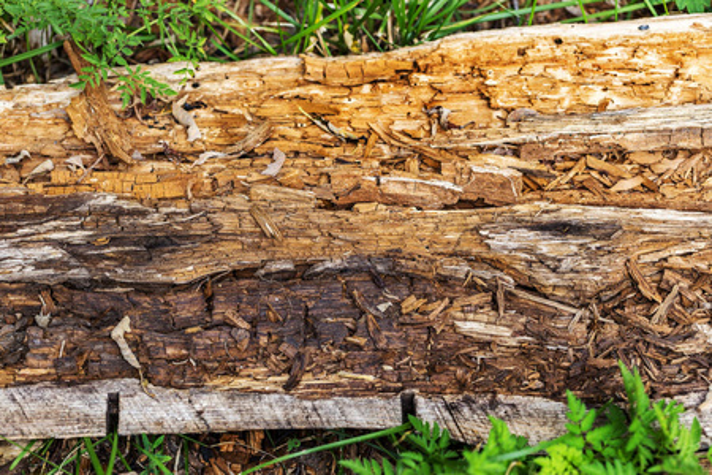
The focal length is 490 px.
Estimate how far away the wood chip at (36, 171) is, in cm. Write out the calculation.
Endpoints: (22, 182), (53, 162)
Real size ~ 18.5 cm
Size in pixels = sqrt((53 - 22)**2 + (182 - 162)**2) = 37 px
Distance = focal length * real size / size in pixels = 490 * 18.5 / 37 = 245.0 cm
